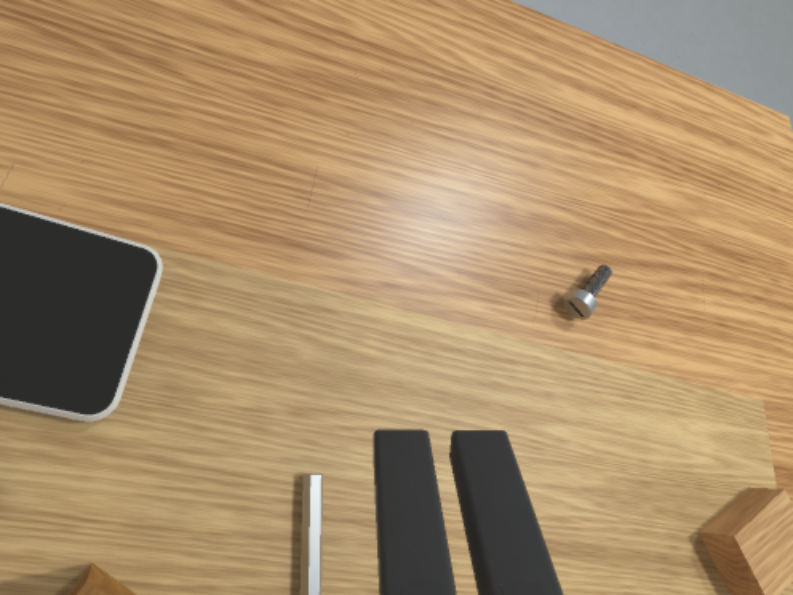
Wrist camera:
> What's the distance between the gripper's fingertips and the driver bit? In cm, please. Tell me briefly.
12.6 cm, roughly.
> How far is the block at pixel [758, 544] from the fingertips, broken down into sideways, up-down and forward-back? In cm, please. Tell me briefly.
The fingertips need to go 17.7 cm right, 15.9 cm down and 10.3 cm forward.
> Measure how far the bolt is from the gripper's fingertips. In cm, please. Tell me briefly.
That's about 20.6 cm.
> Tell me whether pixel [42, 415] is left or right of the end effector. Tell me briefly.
left
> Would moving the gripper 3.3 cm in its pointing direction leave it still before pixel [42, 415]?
Yep.
